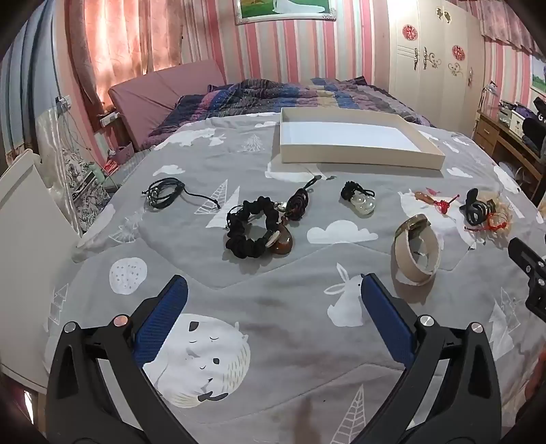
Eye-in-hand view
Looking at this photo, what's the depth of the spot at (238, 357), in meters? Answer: The camera is 0.143 m from the spot at (238, 357).
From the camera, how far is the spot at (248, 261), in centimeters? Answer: Roughly 21.2 cm.
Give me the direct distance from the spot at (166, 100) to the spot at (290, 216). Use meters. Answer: Approximately 1.904 m.
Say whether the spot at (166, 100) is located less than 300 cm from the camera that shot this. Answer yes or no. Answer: yes
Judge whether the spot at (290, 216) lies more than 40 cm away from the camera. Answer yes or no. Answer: no
